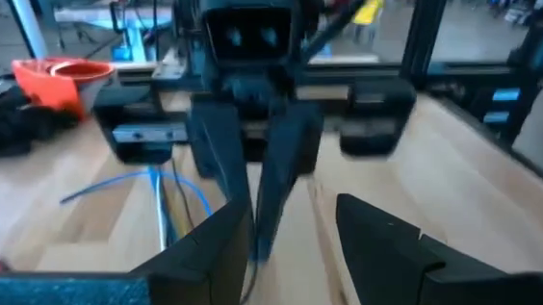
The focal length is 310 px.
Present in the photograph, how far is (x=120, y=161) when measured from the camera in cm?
20.6

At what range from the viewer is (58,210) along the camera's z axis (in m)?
0.27

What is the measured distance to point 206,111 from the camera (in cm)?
16.5

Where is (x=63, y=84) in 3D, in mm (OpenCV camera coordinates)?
(-277, -91, 405)

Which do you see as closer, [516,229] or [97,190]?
[516,229]

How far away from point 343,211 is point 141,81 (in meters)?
0.49

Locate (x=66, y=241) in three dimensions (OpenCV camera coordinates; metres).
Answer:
(-0.163, 0.071, 0.243)

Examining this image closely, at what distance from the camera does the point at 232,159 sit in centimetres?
15.3

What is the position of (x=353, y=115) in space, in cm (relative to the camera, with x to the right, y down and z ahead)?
(5.0, -2.2, 19.0)

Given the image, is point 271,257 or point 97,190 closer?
point 271,257

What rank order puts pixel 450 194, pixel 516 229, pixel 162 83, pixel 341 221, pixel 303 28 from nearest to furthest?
pixel 341 221 → pixel 303 28 → pixel 516 229 → pixel 450 194 → pixel 162 83

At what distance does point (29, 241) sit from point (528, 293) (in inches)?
12.17

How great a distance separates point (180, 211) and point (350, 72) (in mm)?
390

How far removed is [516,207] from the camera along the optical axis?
0.28 m

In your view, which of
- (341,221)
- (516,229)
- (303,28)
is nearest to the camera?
(341,221)

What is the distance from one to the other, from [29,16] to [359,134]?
3966 mm

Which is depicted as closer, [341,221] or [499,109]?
[341,221]

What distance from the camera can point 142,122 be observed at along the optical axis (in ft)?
0.61

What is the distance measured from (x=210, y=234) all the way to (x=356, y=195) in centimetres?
24.2

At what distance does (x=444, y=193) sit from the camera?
0.30m

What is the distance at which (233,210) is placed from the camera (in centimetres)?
8.7

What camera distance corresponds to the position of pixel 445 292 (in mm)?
52

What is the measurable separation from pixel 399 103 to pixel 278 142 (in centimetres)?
7.2
